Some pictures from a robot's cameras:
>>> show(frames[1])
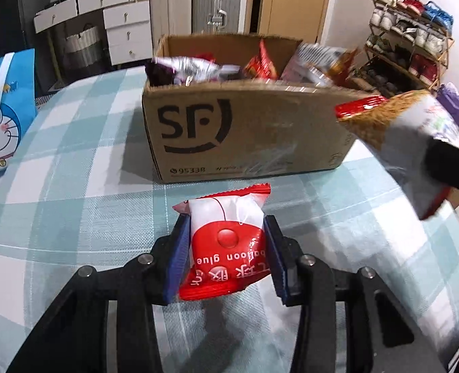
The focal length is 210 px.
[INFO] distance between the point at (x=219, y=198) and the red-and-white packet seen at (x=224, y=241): 2.8 centimeters
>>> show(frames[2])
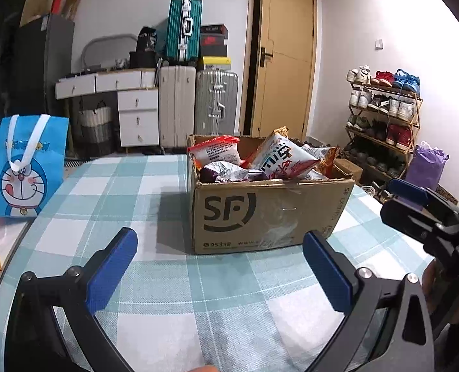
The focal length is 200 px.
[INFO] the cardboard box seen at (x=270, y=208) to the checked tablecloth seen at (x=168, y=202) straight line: 18.9 centimeters
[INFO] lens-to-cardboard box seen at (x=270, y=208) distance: 21.0 centimeters
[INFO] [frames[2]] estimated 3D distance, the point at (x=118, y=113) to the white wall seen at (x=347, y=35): 256.1 centimeters
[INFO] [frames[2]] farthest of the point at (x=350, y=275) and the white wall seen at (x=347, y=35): The white wall seen at (x=347, y=35)
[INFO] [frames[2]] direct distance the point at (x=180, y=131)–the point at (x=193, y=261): 152.8 centimeters
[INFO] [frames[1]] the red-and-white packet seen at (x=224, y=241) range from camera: 10.9 centimeters
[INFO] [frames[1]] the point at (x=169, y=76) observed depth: 12.4 centimeters
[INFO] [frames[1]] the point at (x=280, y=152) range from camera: 18.4 centimeters
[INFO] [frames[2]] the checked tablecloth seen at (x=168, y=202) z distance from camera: 32.6 centimeters
